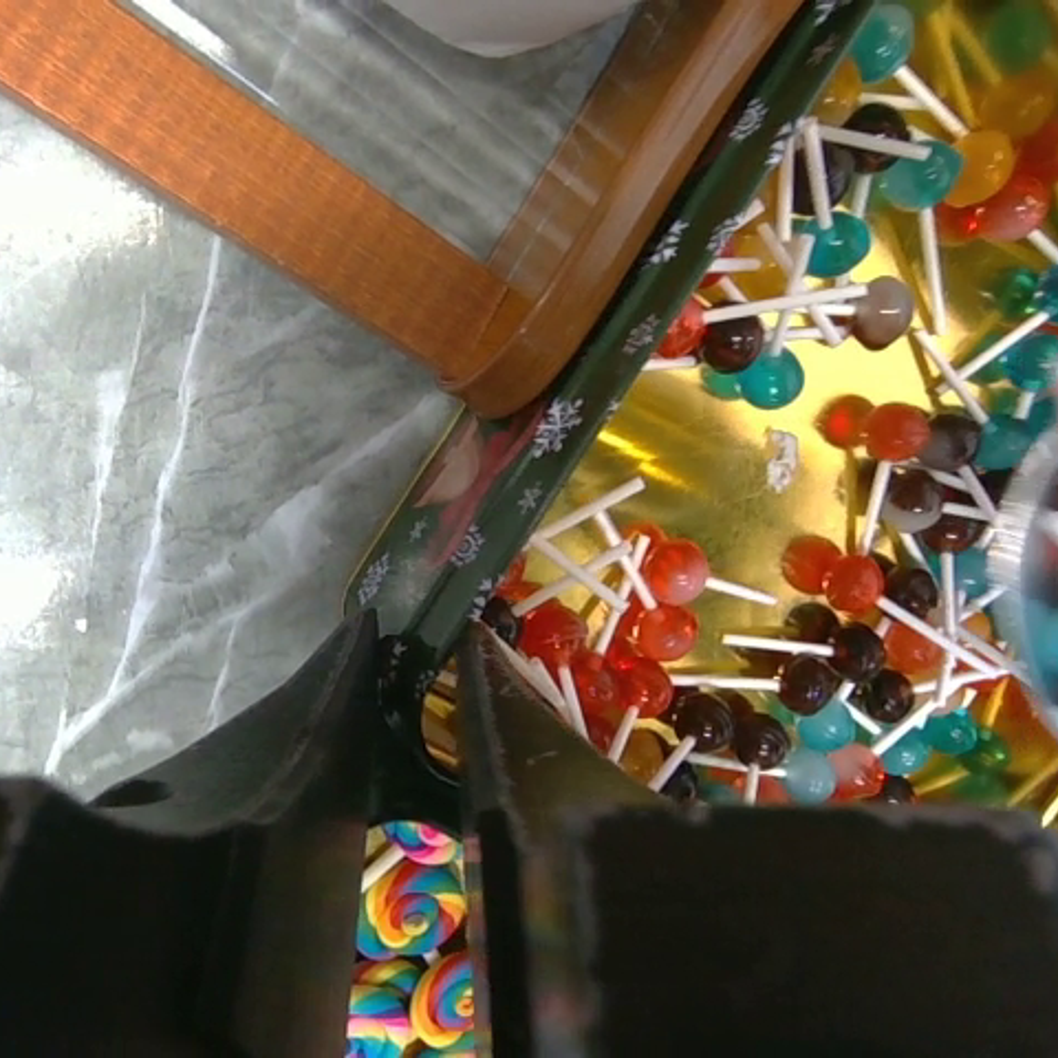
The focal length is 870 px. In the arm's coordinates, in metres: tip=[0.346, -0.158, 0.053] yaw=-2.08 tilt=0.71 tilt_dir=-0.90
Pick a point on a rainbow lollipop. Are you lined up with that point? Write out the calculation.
Rainbow lollipop: at (415, 909)
Going straight down, the gripper lands at: (419, 637)
Offset right in the image ≈ 0.008 m
Offset up in the image ≈ -0.079 m
Image right, in the arm's axes = (cos(yaw), sin(yaw)) = (cos(-2.08), sin(-2.08)) = (-0.487, -0.873)
Image up, in the arm's axes = (-sin(yaw), cos(yaw)) = (0.873, -0.487)
Move = offset right × image right + offset up × image up = 0.008 × (-0.487, -0.873) + (-0.079) × (0.873, -0.487) = (-0.073, 0.031) m
New position = tip + move = (0.346, -0.158) + (-0.073, 0.031) = (0.273, -0.127) m
Distance to move = √((-0.073)² + 0.031²) = 0.079 m
Lined up (within 0.02 m)? 0.079 ≥ 0.02, so no
